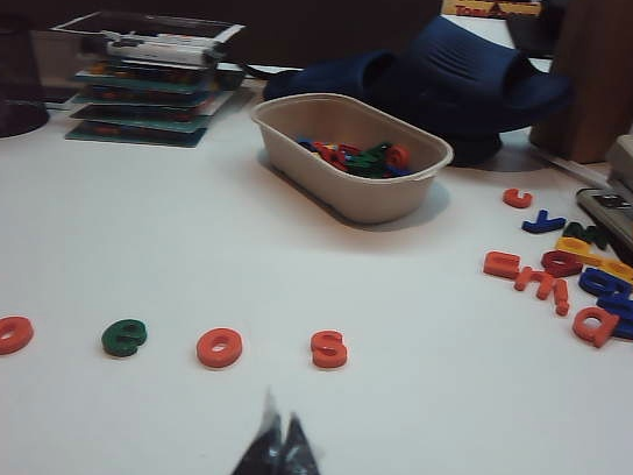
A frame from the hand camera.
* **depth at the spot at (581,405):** 277 mm.
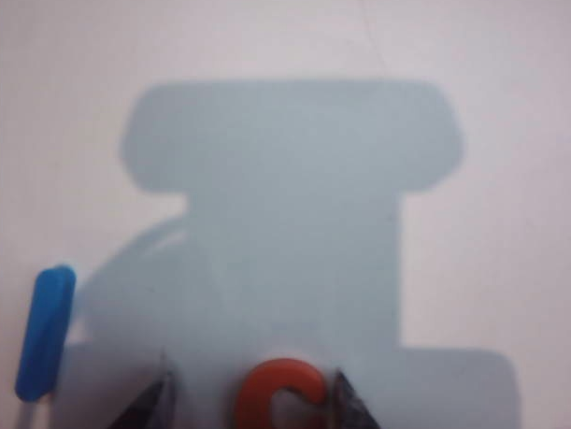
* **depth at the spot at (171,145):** 102 mm.
